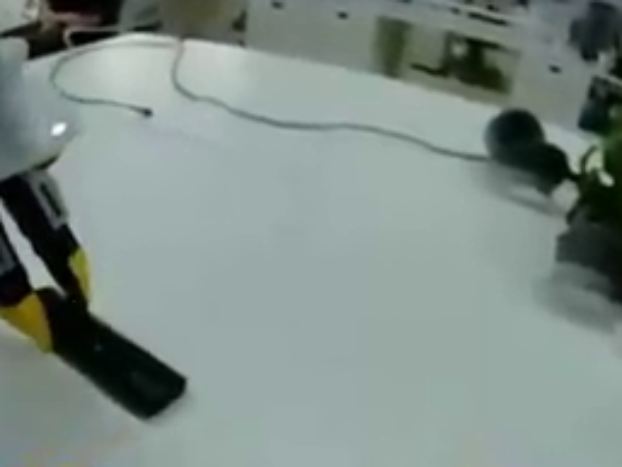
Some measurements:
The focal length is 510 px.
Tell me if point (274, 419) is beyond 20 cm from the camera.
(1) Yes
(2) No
1
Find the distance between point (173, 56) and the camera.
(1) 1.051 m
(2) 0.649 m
1
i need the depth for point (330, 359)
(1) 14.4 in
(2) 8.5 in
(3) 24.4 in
1
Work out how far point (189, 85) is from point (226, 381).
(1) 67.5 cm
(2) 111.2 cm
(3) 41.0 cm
1
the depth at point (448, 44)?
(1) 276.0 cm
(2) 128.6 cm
1
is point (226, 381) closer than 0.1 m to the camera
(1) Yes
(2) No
2
